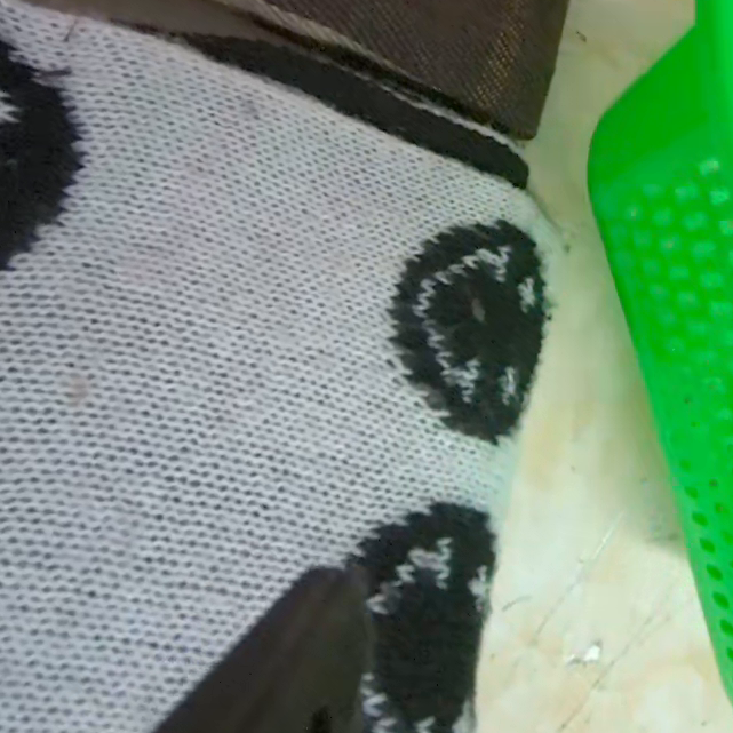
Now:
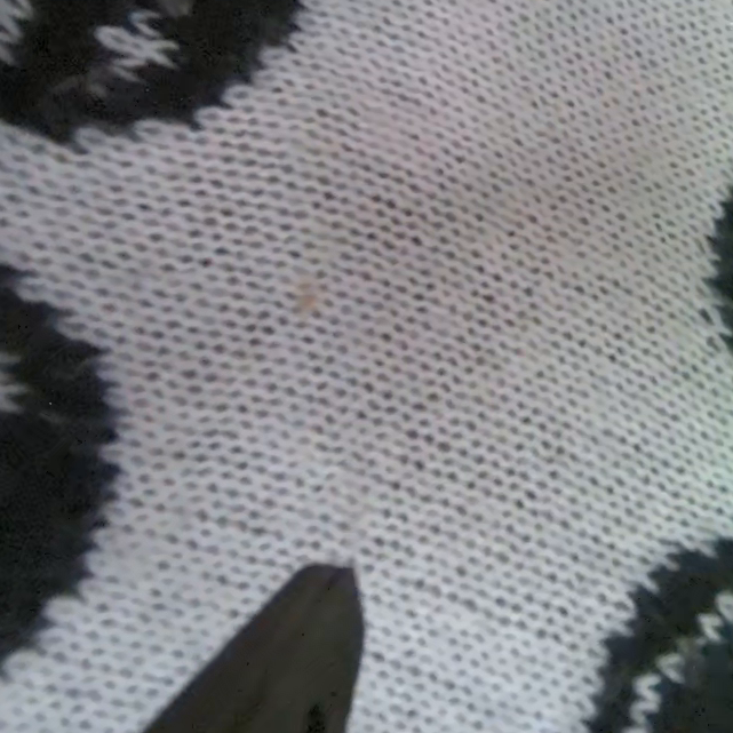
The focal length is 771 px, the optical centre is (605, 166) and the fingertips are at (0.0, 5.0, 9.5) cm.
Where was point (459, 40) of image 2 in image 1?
[189, 202]
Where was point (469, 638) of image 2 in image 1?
[222, 615]
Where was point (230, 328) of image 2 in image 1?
[21, 423]
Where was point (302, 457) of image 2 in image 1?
[83, 508]
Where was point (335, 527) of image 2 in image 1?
[113, 555]
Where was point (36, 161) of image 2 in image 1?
out of view
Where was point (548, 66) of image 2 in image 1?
[259, 211]
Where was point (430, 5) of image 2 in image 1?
[165, 181]
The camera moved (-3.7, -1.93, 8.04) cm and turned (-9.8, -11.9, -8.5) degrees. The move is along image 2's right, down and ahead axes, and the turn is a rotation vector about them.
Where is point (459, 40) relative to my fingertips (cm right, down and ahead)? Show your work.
Same point in image 1: (189, 202)
Lens distortion: small
With the camera's turn undone = (189, 202) rotated by (9.8, 11.9, 8.5) degrees = (382, 26)
Parallax in x = 382 - 459 = -77 px
Pixels from centre = 382 - 605 = -223 px
Depth = (focal length * move right - pixels from centre * move ahead) / parallax = (771 * (-3.7) - (-223) * 8.04) / (-77) = (-2852.7 - (-1792.92)) / (-77) = -1059.78 / (-77) = 13.8 cm
Right of the camera ~ -2.6 cm
Down from the camera ~ -2.1 cm
Offset = (right, down, depth) - fingertips = (-2.6, -2.1, 13.8) - (0.0, 5.0, 9.5) = (-2.6, -7.1, 4.3) cm
Between the fingers? no
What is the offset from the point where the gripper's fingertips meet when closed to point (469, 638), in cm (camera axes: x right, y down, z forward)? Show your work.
Same point in image 1: (222, 615)
Lens distortion: small
With the camera's turn undone = (222, 615) rotated by (9.8, 11.9, 8.5) degrees = (381, 386)
Parallax in y = 386 - 638 = -252 px
Pixels from centre = 386 - 166 = 220 px
Depth = (focal length * move down - pixels from centre * move ahead) / parallax = (771 * (-1.93) - 220 * 8.04) / (-252) = (-1488.03 - 1768.8) / (-252) = -3256.83 / (-252) = 12.9 cm
Right of the camera ~ -2.3 cm
Down from the camera ~ 7.4 cm
Offset = (right, down, depth) - fingertips = (-2.3, 7.4, 12.9) - (0.0, 5.0, 9.5) = (-2.3, 2.4, 3.4) cm
Between the fingers? no
